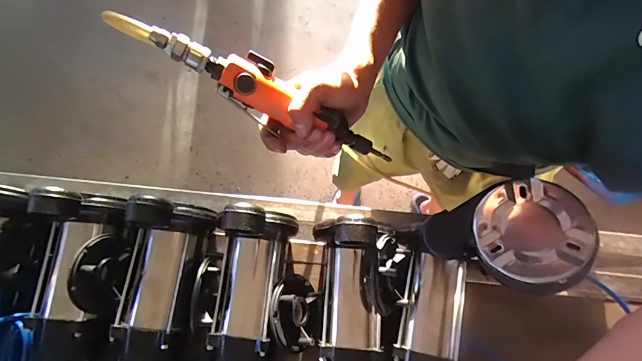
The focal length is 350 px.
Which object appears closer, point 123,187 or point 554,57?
point 554,57

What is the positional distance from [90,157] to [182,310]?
44.39 inches

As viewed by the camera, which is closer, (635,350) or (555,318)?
(635,350)

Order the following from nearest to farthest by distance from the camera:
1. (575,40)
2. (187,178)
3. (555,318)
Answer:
(575,40)
(555,318)
(187,178)

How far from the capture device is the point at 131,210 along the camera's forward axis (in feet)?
1.463

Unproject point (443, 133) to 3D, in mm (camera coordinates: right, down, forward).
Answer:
(184, -71, 524)

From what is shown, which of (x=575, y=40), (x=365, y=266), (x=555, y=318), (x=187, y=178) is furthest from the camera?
(x=187, y=178)

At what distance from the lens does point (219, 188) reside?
4.877ft

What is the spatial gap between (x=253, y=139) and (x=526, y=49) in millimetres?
1418

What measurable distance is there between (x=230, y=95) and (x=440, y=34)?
0.760 ft

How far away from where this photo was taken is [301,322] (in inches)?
20.31

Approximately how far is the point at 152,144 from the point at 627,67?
1.603 metres

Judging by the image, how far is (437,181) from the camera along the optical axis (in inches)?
26.79

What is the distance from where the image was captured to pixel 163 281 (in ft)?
1.618

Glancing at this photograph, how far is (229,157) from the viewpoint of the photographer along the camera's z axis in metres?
1.581

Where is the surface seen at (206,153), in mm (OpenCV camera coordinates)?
(-496, -119, 1507)

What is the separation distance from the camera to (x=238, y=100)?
1.112ft

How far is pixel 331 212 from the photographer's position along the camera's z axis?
0.604 meters

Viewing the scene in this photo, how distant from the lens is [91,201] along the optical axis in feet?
1.645

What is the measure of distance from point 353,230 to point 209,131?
3.824 ft

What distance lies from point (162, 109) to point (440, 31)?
141.1 cm

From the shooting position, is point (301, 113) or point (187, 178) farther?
point (187, 178)

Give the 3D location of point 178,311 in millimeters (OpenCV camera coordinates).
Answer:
(-205, 187, 500)
